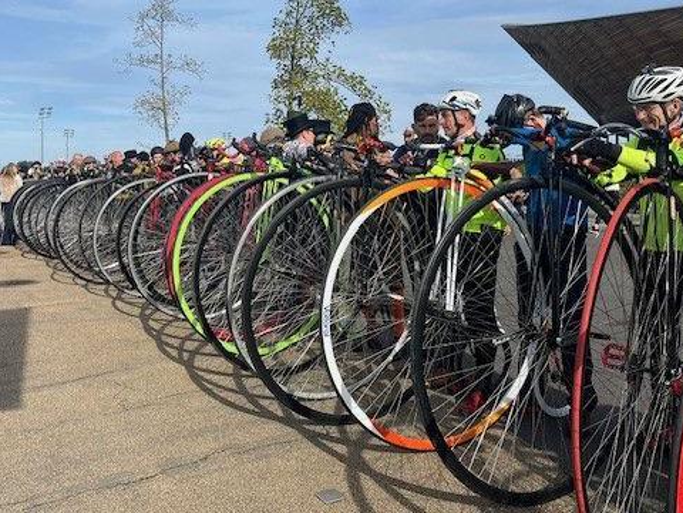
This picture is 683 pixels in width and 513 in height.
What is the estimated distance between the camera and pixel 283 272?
3990 millimetres

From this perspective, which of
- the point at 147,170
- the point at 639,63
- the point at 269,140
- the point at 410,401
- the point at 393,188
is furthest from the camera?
the point at 639,63

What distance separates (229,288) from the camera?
385cm

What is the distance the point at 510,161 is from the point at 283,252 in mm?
1248

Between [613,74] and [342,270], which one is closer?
[342,270]

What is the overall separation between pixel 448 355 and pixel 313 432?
869mm

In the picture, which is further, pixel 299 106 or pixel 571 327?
pixel 299 106

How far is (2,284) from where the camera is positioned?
877 centimetres

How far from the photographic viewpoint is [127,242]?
6.07 m

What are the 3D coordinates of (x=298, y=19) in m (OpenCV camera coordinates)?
(-1.21, -6.61, 20.52)

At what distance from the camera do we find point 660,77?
3.23m

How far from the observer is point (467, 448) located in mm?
3260

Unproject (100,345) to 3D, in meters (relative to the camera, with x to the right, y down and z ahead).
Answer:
(-1.85, 0.68, 5.60)

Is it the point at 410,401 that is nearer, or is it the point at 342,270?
the point at 342,270

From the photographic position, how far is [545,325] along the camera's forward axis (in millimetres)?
2934

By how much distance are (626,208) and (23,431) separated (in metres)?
3.10

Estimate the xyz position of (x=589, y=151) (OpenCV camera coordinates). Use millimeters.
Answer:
(901, -380, 2707)

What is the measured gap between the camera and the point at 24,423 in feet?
12.7

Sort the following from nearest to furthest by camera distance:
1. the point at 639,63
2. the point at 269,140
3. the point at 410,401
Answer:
1. the point at 410,401
2. the point at 269,140
3. the point at 639,63

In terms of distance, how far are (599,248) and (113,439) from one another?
2.56m

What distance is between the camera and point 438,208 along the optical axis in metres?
3.40

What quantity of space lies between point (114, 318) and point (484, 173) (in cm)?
414

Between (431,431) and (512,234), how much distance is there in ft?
3.52
